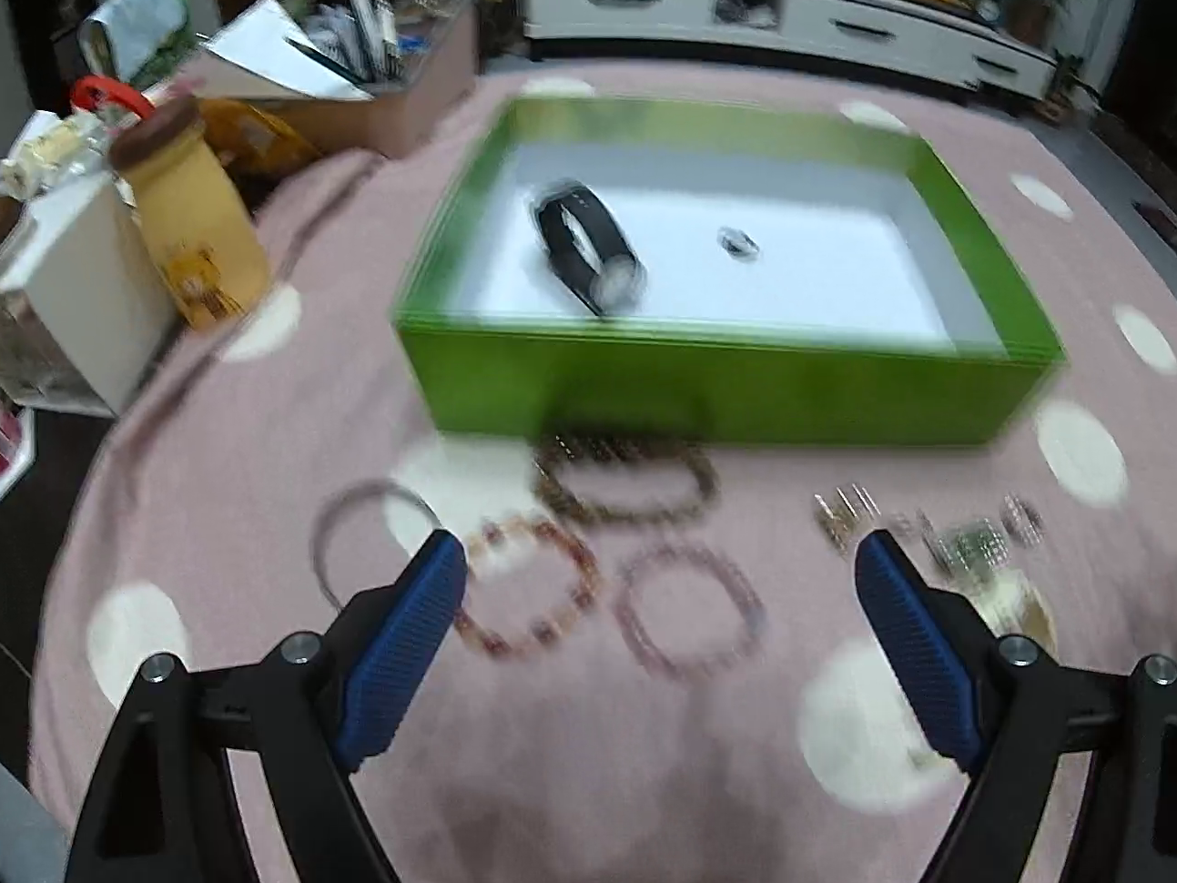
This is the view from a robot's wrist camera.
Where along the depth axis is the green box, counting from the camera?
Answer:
0.209 m
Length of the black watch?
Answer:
0.072 m
